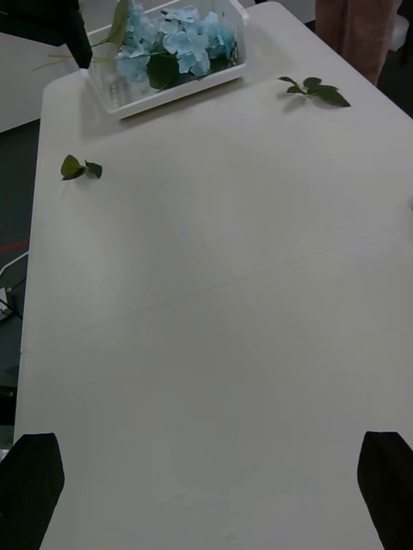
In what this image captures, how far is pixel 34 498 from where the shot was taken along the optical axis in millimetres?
86

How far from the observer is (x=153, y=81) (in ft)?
2.685

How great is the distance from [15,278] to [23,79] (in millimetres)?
1436

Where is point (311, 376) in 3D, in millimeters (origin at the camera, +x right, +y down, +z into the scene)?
(127, 118, 395)

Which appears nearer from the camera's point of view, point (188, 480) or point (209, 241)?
point (188, 480)

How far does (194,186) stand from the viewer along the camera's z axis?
615 millimetres

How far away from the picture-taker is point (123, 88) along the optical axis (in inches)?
34.12

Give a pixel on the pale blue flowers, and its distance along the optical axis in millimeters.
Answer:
(175, 39), 685 millimeters

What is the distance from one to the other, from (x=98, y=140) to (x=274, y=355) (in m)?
0.632

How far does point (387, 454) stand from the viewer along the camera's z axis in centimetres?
8.4

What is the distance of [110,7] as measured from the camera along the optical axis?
6.529 ft

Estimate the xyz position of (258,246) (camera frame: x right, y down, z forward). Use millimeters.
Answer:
(85, -45, 513)

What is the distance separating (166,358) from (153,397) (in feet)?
0.168

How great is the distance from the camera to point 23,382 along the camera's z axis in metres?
0.476

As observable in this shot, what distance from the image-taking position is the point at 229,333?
447mm

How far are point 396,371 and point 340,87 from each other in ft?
1.917

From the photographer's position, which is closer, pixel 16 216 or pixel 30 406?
pixel 30 406

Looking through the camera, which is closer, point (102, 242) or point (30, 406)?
point (30, 406)
